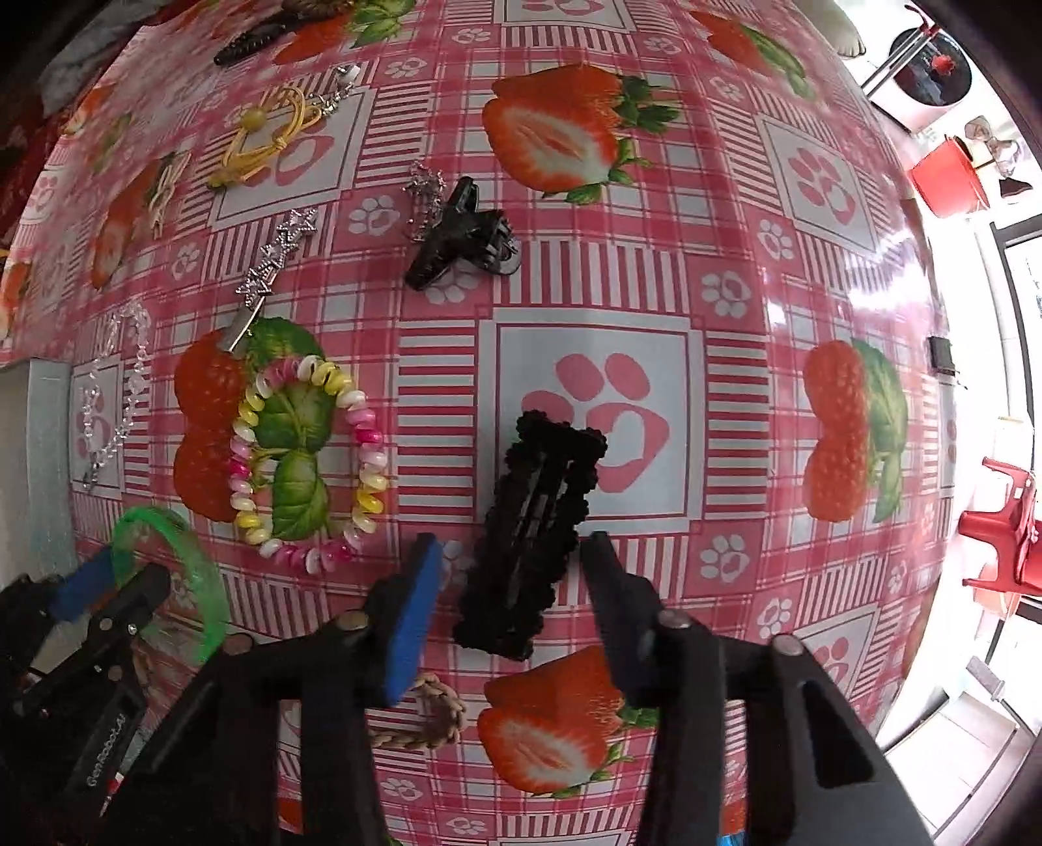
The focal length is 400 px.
To back away from the silver star clip at (274, 267), should the gripper move toward the right or left side of the image?
1. left 2. right
2
To move the silver star clip at (274, 267) toward the frame edge it is already nearest, should the wrist yaw left or right?
1. right 2. left
1
